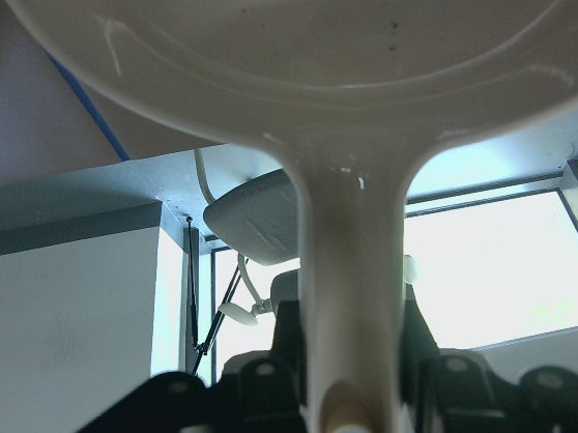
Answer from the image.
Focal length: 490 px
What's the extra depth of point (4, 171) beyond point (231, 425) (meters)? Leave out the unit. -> 0.47
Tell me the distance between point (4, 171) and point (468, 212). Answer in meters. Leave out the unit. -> 2.00
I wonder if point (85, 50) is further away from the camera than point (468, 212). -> nope
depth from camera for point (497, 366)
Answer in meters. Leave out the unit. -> 1.43
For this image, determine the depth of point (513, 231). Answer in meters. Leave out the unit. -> 2.12
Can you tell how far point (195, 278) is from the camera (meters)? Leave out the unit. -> 2.04
